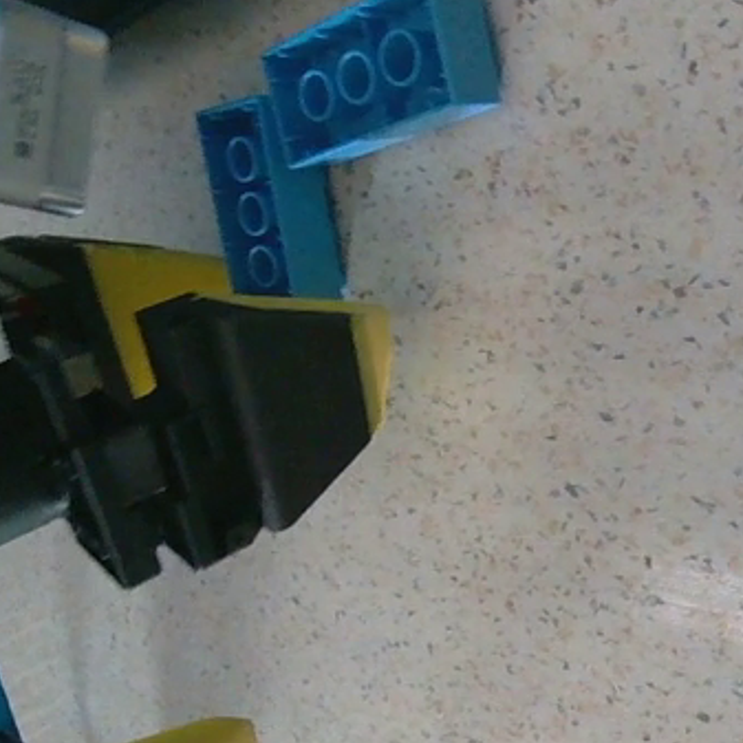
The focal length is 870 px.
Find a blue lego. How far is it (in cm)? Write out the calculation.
Position in the image: (402, 65)
Edges: (359, 3), (408, 137)
Apparent size = sqrt((408 - 359)^2 + (137 - 3)^2) = 143 px
Physical size ≈ 3.4 cm
Distance from the camera = focal length * physical size / apparent size = 870 * 3.4 / 143 = 20.7 cm
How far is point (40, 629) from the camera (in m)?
0.548
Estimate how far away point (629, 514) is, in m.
0.239
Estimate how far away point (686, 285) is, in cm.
20.7
